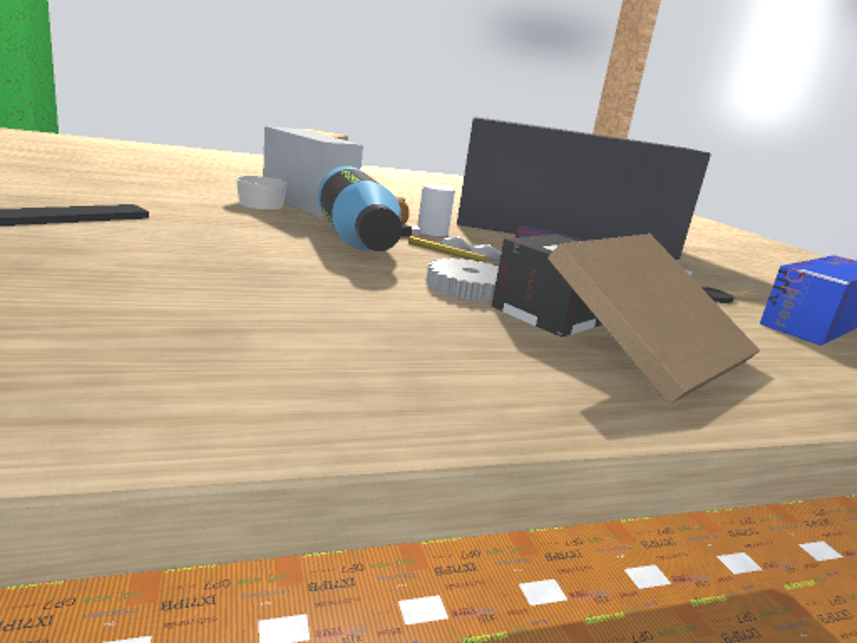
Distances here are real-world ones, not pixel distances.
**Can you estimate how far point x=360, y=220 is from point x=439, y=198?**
130 mm

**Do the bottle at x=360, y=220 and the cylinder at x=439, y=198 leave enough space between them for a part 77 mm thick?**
no

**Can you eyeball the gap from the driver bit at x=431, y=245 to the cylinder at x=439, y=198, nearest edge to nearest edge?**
39 mm

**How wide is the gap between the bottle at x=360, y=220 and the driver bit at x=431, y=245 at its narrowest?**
22 mm

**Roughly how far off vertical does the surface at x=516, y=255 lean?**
1 degree

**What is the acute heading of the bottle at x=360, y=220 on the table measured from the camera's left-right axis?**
71 degrees

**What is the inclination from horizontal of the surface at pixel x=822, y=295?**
90 degrees

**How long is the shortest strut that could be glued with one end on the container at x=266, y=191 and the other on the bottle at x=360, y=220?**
50 mm

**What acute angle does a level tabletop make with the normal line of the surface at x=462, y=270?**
89 degrees

